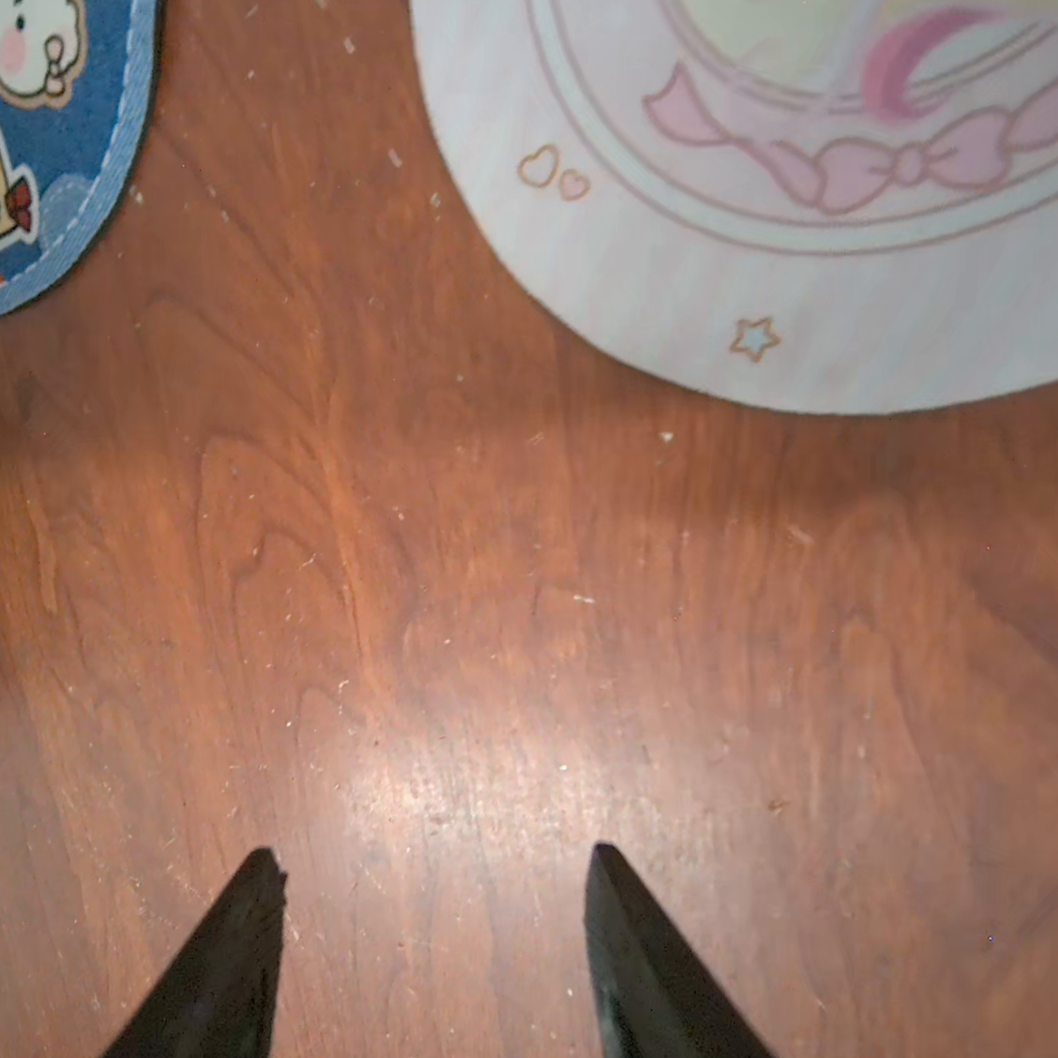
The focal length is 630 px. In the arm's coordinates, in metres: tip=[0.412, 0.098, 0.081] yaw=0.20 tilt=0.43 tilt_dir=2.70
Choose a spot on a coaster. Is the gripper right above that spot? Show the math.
Coaster: pixel (839, 190)
Going straight down, the gripper lands at: (541, 686)
Gap right in the picture ≈ 0.053 m
Gap up in the picture ≈ 0.102 m
Picture right, in the arm's axes = (cos(yaw), sin(yaw)) = (cos(0.20), sin(0.20)) = (0.980, 0.199)
Picture up, in the arm's axes = (-sin(yaw), cos(yaw)) = (-0.199, 0.980)
Move = gap right × picture right + gap up × picture up = 0.053 × (0.980, 0.199) + 0.102 × (-0.199, 0.980) = (0.032, 0.111) m
New position = tip + move = (0.412, 0.098) + (0.032, 0.111) = (0.444, 0.209) m
Length of the move = √(0.032² + 0.111²) = 0.116 m
Lined up (within 0.02 m)? 0.116 ≥ 0.02, so no
